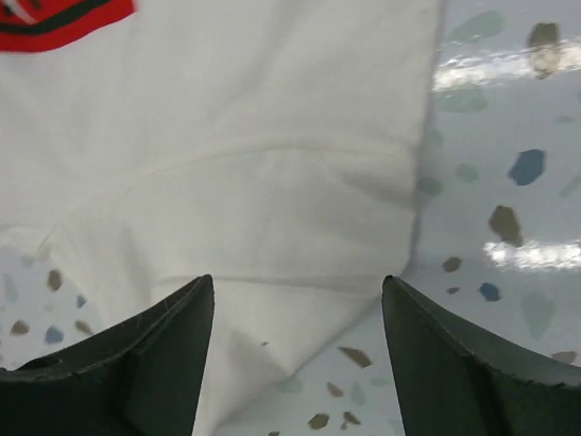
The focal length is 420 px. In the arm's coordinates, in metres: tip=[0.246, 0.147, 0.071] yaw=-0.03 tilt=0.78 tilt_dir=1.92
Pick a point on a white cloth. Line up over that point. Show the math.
White cloth: pixel (229, 132)
Spot straight below the gripper: (340, 254)
Error right in the picture: about -0.058 m
Error up in the picture: about 0.059 m
Picture right, in the arm's axes = (cos(yaw), sin(yaw)) = (cos(-0.03), sin(-0.03)) = (1.000, -0.030)
Picture up, in the arm's axes = (-sin(yaw), cos(yaw)) = (0.030, 1.000)
Move = error right * picture right + error up * picture up = -0.058 * (1.000, -0.030) + 0.059 * (0.030, 1.000) = (-0.056, 0.061) m
New position = tip + move = (0.246, 0.147) + (-0.056, 0.061) = (0.190, 0.208) m
Distance to move = sqrt((-0.056)^2 + 0.061^2) = 0.083 m
Lined up already (within 0.02 m)? 0.083 >= 0.02, so no
